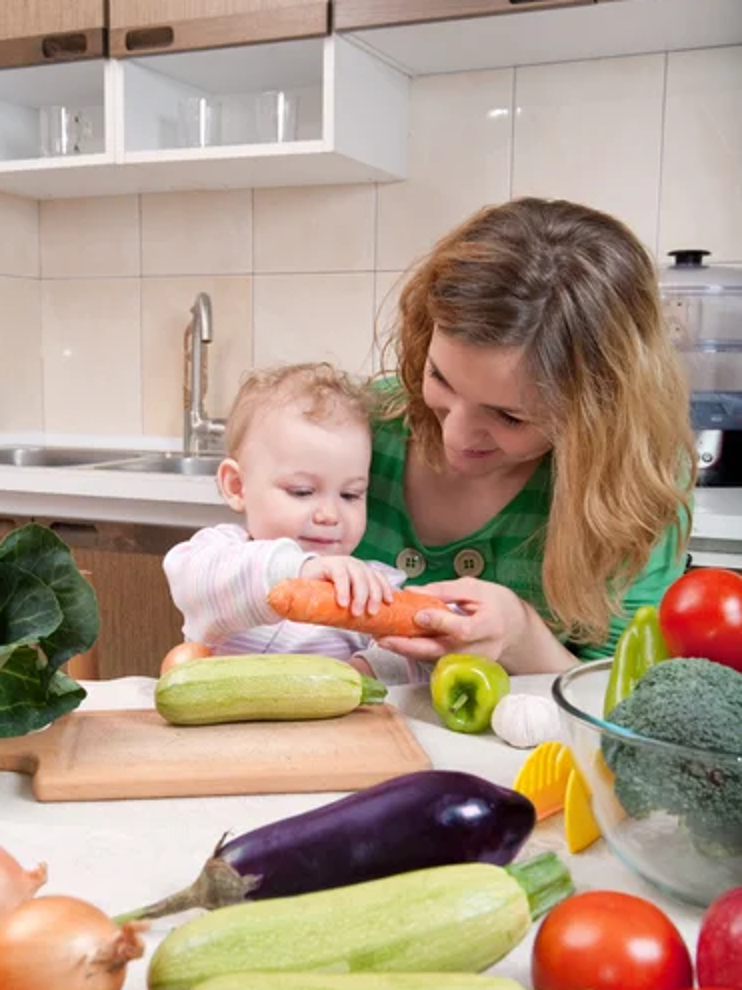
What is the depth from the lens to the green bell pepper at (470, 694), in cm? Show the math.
Edges: (469, 654), (469, 734)
Actual size across the view ~ 7.3 cm
Size in the image = 734 - 654 = 80 px
Focal length ~ 1160 px
Distance from the camera = focal length * actual size / size in the image = 1160 * 7.3 / 80 = 105.8 cm
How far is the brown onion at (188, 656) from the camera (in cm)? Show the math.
Edges: (160, 670), (210, 650)
Actual size across the view ~ 5.6 cm
Size in the image = sqrt((210 - 160)**2 + (670 - 650)**2) = 54 px
Distance from the camera = focal length * actual size / size in the image = 1160 * 5.6 / 54 = 120.3 cm
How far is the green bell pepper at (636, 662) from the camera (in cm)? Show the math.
Edges: (660, 626), (604, 714)
Actual size across the view ~ 7.5 cm
Size in the image = sqrt((660 - 604)**2 + (714 - 626)**2) = 104 px
Distance from the camera = focal length * actual size / size in the image = 1160 * 7.5 / 104 = 83.7 cm
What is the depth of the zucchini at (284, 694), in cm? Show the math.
Edges: (154, 697), (384, 686)
Actual size across the view ~ 20.5 cm
Size in the image = sqrt((384 - 154)**2 + (697 - 686)**2) = 230 px
Distance from the camera = focal length * actual size / size in the image = 1160 * 20.5 / 230 = 103.4 cm
